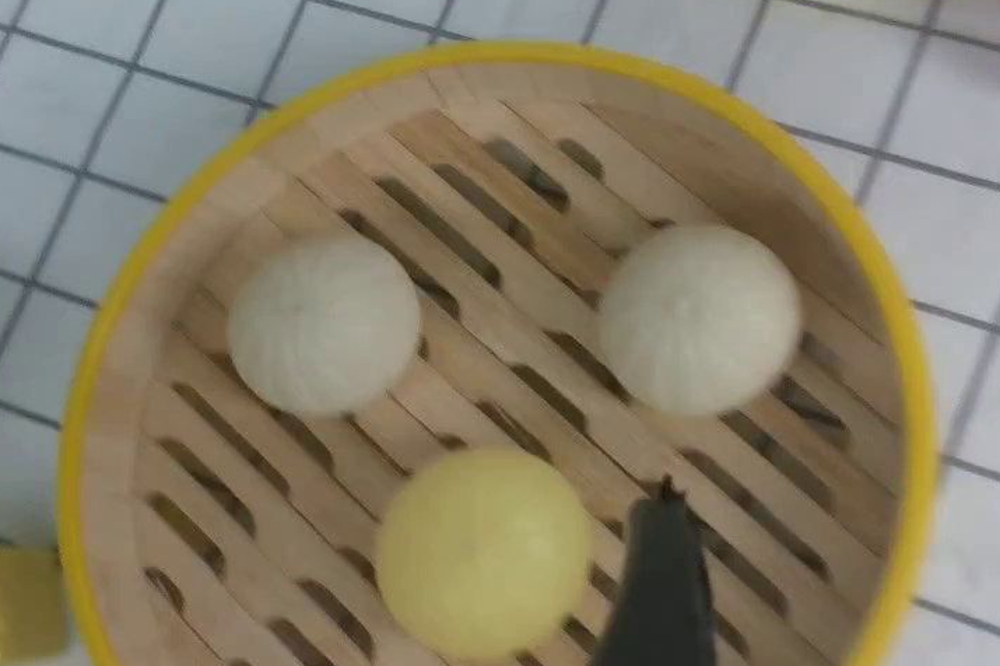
the buns at (326, 323) aperture needed	51 millimeters.
the buns at (326, 323) distance to camera	322 millimeters.
the buns at (326, 323) distance from the basket at (902, 431)	146 millimeters.
depth to the basket at (902, 431)	312 millimeters.
